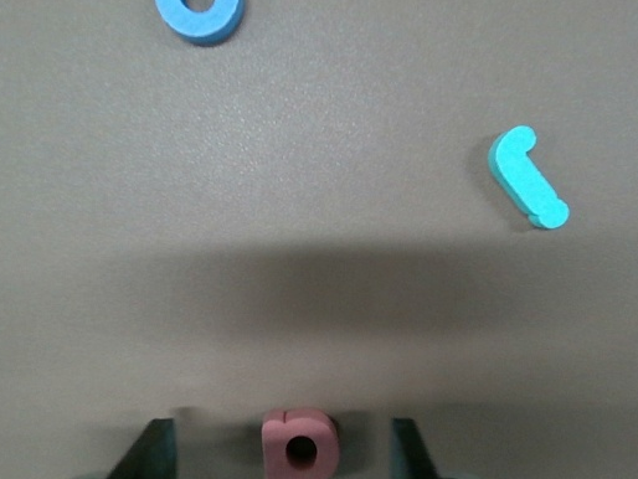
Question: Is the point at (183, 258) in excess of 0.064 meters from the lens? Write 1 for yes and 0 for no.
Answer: 1

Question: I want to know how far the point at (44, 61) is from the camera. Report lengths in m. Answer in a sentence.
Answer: Seen from the camera, the point at (44, 61) lies at a depth of 0.152 meters.

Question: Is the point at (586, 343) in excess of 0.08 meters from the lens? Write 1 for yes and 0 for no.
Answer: 1

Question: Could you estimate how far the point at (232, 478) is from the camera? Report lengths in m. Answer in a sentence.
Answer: The point at (232, 478) appears at a camera distance of 0.165 meters.

